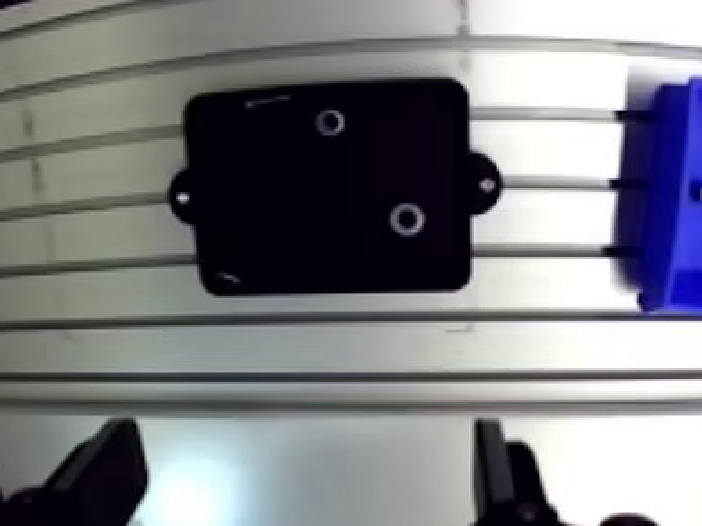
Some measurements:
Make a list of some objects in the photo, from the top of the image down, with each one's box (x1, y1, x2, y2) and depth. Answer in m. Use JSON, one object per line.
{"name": "metal ring", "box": [316, 110, 345, 136], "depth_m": 0.452}
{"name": "metal ring", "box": [390, 203, 426, 237], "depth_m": 0.481}

